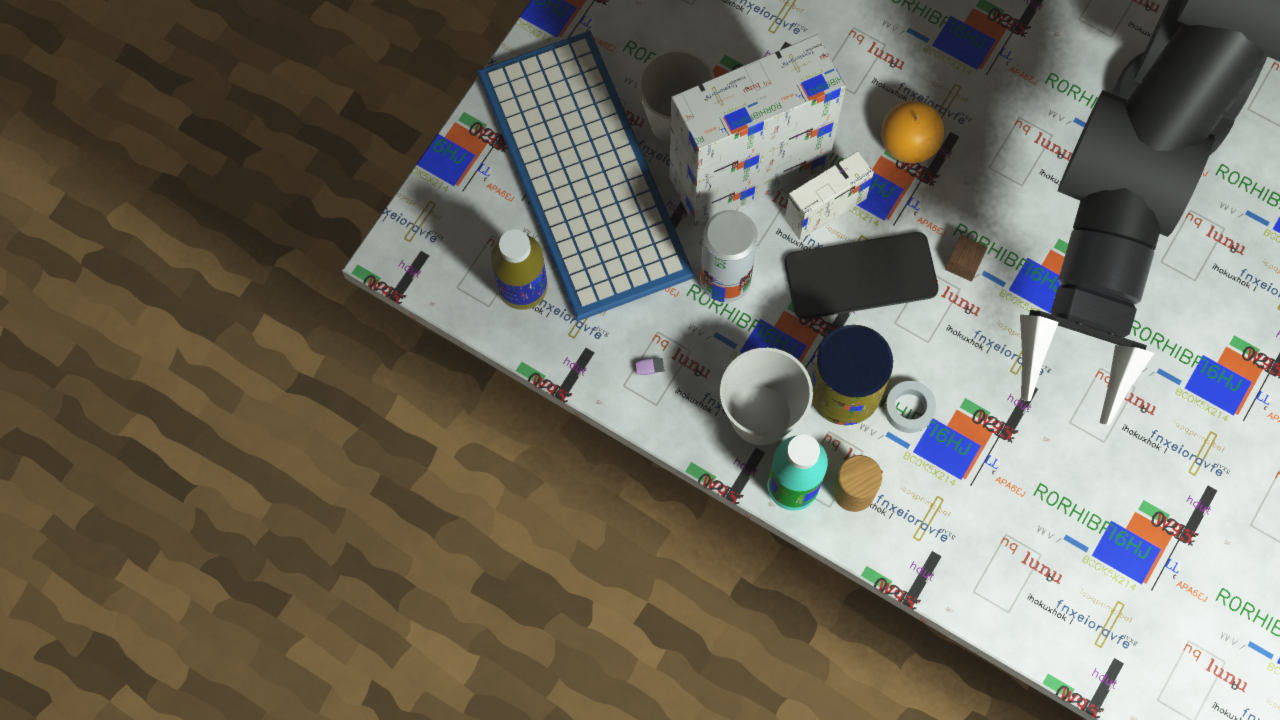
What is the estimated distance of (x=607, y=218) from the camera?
6.604 ft

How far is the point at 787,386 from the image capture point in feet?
6.38

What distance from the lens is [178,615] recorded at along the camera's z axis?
2796mm

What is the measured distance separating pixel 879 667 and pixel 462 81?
1113mm

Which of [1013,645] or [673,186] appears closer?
[1013,645]

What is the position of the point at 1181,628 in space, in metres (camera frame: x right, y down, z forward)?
(0.532, 0.264, 1.900)

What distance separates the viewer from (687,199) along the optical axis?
2.00m

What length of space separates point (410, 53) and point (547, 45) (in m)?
1.03

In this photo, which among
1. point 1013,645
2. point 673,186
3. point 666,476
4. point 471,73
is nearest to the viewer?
point 1013,645

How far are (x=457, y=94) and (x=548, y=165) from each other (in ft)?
3.44

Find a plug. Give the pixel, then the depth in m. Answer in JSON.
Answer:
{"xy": [649, 366], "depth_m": 1.972}

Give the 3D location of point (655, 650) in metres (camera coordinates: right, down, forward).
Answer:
(0.022, 0.418, 2.777)

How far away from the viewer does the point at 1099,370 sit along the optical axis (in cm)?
197.8

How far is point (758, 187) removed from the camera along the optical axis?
2.00 metres

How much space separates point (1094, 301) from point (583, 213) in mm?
565

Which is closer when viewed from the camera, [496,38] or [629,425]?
[629,425]

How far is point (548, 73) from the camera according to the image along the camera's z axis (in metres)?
2.06

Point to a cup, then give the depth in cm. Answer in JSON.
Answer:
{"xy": [669, 82], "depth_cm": 203.8}

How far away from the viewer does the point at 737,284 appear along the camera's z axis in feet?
6.40
